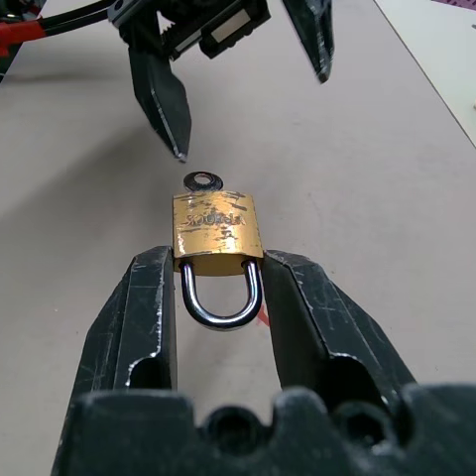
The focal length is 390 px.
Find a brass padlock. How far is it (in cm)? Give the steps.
Position in the image: (216, 233)
Endpoints: (173, 252), (262, 250)
Size in pixels = √((262 − 173)² + (252 − 250)²) = 89 px
Physical size ≈ 2.3 cm
Depth = focal length × physical size / size in pixels = 390 × 2.3 / 89 = 10.1 cm
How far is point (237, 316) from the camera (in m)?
0.096
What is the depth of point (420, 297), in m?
0.235
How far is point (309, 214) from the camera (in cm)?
25.9
